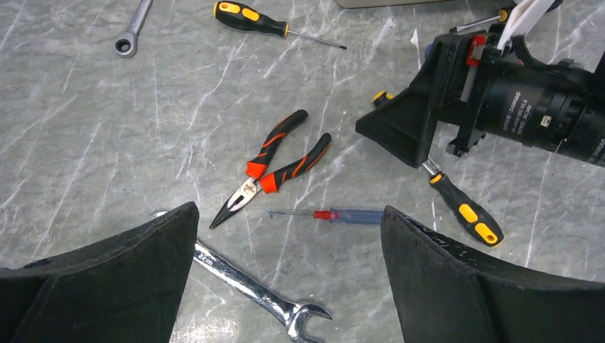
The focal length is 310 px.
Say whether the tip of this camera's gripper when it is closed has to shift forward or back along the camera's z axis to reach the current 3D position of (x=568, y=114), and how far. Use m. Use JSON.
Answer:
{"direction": "forward", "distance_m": 0.054}

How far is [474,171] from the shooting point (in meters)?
0.374

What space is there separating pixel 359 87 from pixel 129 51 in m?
0.264

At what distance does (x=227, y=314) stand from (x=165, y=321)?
0.756 feet

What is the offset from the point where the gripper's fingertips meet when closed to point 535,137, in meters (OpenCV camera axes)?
(0.176, -0.043, 0.072)

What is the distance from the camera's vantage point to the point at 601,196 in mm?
389

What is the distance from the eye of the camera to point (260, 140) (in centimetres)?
34.9

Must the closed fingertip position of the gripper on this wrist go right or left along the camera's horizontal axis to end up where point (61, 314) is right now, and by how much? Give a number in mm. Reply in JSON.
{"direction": "left", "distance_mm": 45}

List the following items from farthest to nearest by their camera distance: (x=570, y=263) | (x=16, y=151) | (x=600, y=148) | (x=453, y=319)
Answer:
(x=570, y=263) → (x=16, y=151) → (x=600, y=148) → (x=453, y=319)

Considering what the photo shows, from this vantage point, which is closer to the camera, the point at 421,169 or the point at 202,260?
the point at 202,260

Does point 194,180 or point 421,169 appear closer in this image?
point 194,180

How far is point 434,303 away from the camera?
0.289 ft

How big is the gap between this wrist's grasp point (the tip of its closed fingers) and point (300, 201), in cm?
19.7

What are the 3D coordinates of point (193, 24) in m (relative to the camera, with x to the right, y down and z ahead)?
(-0.126, -0.173, 0.356)

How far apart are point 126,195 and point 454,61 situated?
327mm

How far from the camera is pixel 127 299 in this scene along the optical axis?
0.088 meters

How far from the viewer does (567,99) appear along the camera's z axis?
20.2 centimetres

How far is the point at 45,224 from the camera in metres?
0.312

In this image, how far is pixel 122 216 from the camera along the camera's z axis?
322 mm

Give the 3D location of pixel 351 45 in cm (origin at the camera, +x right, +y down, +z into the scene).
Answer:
(6.1, -15.7, 37.6)

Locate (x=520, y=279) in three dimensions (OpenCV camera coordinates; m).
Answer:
(0.046, 0.022, 0.064)

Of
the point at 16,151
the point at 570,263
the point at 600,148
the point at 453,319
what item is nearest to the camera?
the point at 453,319

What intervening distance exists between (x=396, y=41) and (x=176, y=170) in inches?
12.04

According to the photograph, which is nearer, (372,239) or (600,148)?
(600,148)

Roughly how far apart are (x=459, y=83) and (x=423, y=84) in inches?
0.98

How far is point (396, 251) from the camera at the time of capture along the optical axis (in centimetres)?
12.2

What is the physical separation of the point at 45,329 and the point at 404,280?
103 millimetres
